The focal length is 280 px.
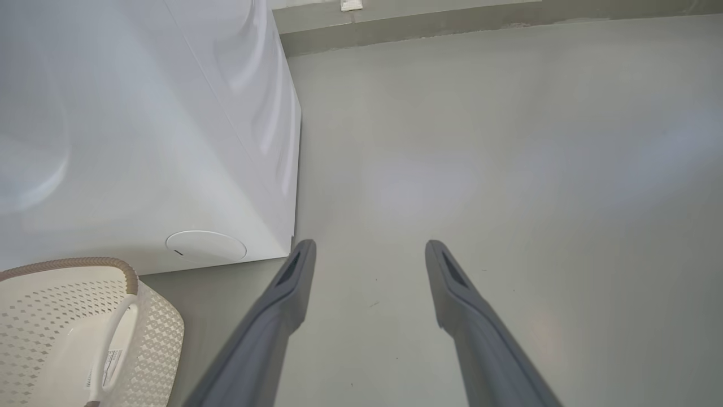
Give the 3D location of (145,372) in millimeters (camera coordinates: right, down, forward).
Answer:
(-261, 203, 317)

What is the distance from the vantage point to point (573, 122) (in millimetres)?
575

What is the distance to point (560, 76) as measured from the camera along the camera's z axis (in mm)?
680

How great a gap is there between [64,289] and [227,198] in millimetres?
319

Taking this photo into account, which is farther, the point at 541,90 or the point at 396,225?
the point at 541,90

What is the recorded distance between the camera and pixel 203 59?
25.6 centimetres

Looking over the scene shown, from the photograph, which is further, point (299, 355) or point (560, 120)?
point (560, 120)

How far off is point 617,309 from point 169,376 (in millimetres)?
609

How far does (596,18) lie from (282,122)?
3.501 feet

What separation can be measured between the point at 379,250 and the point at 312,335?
161mm

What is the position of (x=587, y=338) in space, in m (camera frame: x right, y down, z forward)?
(0.285, 0.172, 0.339)

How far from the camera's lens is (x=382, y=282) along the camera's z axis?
0.42 meters

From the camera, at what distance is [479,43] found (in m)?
0.82

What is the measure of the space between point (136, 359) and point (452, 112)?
0.70m

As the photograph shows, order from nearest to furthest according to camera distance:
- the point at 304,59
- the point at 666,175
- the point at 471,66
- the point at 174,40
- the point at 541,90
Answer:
the point at 174,40
the point at 666,175
the point at 541,90
the point at 471,66
the point at 304,59

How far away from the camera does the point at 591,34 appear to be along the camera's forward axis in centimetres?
78.8

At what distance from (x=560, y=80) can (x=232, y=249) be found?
82.2 cm

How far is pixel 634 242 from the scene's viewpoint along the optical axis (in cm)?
40.3

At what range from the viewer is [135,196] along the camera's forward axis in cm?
29.9

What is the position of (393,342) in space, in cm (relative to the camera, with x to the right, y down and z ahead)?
(4.1, 18.7, 36.7)

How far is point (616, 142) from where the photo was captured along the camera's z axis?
529mm

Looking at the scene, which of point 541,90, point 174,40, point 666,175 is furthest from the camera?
point 541,90

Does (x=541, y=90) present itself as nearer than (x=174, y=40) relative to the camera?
No
